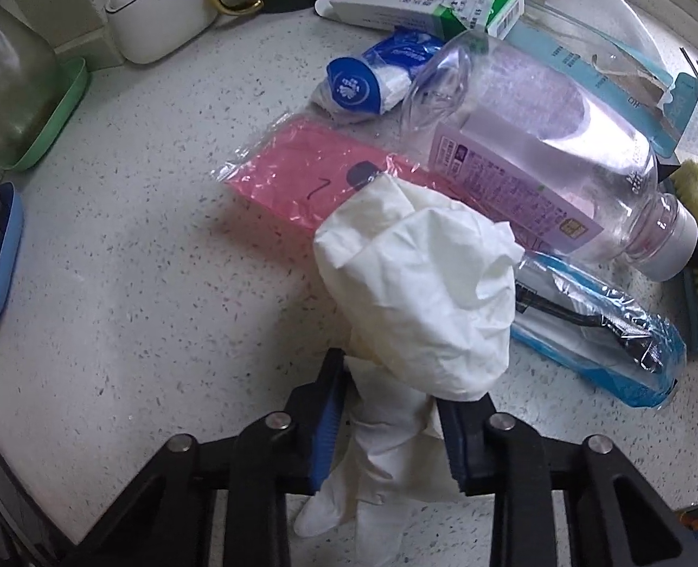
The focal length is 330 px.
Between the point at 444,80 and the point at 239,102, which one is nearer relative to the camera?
the point at 444,80

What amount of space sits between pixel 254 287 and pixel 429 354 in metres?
0.09

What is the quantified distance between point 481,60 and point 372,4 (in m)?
0.10

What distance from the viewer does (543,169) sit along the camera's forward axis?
9.9 cm

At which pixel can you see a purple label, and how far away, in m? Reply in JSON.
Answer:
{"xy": [511, 186], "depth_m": 0.107}

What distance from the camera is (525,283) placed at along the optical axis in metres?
0.12

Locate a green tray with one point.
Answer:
[58, 120]

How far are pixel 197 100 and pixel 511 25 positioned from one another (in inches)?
8.16

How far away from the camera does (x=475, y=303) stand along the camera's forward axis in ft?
0.26

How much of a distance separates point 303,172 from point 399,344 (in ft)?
0.28

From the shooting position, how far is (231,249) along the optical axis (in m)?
0.15

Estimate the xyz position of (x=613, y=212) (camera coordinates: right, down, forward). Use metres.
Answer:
(0.100, -0.026, 0.095)

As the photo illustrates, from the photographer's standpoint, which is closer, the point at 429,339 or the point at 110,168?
the point at 429,339

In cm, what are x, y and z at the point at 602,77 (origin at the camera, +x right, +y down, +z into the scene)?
(14.3, -11.9, 12.2)

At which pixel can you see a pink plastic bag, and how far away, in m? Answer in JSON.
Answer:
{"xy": [296, 174], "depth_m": 0.132}

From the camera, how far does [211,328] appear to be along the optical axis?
14.3 centimetres

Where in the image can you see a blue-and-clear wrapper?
(600,335)

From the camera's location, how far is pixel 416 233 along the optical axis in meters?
0.08

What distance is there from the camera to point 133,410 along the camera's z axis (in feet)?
0.44

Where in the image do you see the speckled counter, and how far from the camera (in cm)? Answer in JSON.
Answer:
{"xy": [139, 261], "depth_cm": 15.5}

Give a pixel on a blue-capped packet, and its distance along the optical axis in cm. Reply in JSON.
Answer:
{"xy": [366, 81], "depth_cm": 12.5}

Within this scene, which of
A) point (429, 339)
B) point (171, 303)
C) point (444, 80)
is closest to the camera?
point (429, 339)

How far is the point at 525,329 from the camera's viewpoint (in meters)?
0.12
